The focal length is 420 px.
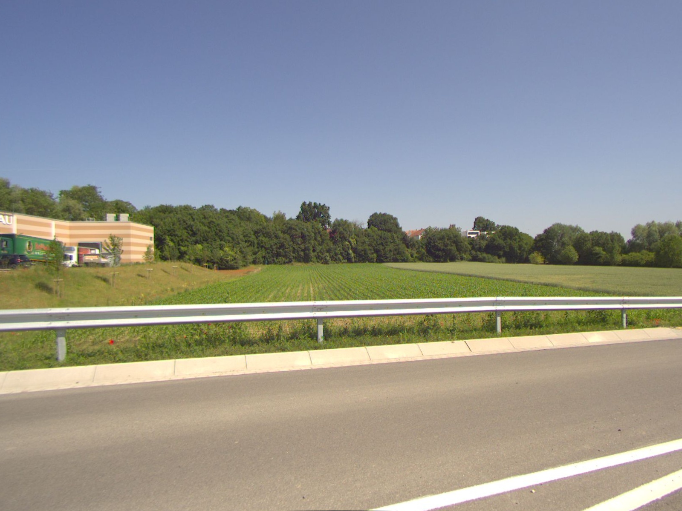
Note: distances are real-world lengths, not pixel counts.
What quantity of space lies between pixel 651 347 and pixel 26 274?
41104 mm

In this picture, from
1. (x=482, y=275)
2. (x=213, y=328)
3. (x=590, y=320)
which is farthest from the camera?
(x=482, y=275)

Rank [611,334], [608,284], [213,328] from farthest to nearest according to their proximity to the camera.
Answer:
[608,284], [611,334], [213,328]

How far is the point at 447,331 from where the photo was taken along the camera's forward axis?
8.61m

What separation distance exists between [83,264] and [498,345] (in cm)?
5503

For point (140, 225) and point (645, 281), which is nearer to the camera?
point (645, 281)

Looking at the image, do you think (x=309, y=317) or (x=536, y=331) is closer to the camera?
(x=309, y=317)

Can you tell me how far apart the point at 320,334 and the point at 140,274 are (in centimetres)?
5165

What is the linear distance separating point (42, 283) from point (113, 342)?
722 inches

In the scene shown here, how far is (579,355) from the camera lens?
22.7 ft

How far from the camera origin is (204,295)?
3997 cm

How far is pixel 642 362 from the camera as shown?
6476mm

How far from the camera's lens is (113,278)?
45.2 metres

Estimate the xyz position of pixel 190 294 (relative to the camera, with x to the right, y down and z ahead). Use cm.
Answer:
(-1526, 382, 4258)

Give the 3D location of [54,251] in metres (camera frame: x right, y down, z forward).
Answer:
(-22.50, -0.30, 33.06)

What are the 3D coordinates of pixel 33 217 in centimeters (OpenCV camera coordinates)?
(-4187, -498, 5727)

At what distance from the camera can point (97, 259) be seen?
4913 cm

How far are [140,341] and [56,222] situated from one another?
173 feet

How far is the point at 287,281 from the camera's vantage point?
61703 millimetres

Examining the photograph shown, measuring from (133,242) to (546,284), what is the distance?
61999 mm

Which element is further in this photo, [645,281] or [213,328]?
[645,281]

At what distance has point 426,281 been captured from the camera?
57662 mm

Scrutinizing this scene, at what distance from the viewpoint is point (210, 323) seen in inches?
292
